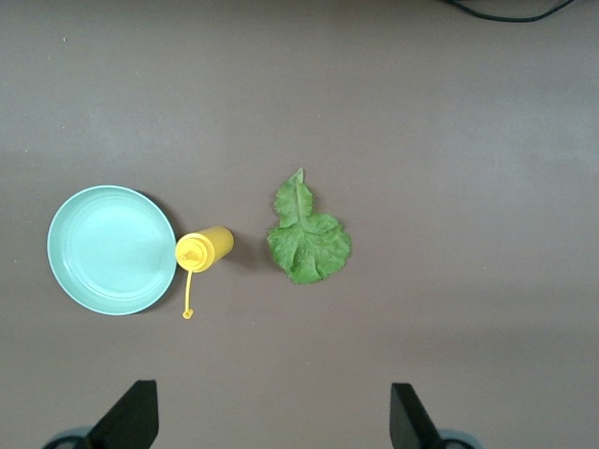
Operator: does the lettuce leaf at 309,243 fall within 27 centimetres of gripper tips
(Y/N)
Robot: N
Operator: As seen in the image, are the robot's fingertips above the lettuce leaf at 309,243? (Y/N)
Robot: N
